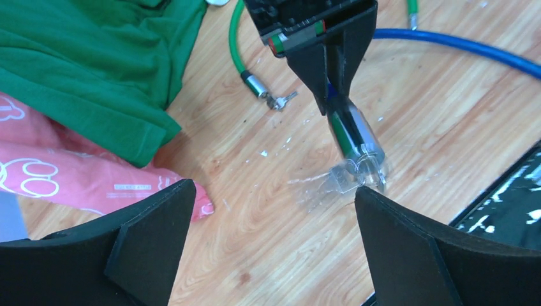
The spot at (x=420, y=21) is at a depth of 36.4 cm.
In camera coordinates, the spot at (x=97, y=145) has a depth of 32.3 cm.
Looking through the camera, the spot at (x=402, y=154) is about 33.2 cm away.
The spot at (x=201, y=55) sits 50.4 cm from the camera.
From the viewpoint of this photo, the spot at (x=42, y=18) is 30.1 cm away.
